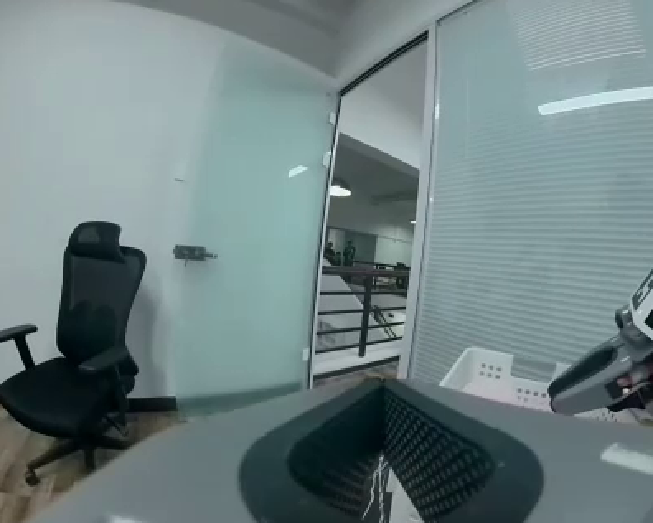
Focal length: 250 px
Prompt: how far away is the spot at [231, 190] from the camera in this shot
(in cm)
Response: It's 151.4 cm away.

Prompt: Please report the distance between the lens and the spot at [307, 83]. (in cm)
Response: 165.2 cm or so.

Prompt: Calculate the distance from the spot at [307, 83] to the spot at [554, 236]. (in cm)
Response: Roughly 187.5 cm.

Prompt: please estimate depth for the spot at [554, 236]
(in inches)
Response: About 21.3 in from the camera.

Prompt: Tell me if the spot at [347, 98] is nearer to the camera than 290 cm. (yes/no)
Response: Yes.

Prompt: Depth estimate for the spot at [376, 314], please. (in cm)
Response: Around 268.7 cm.

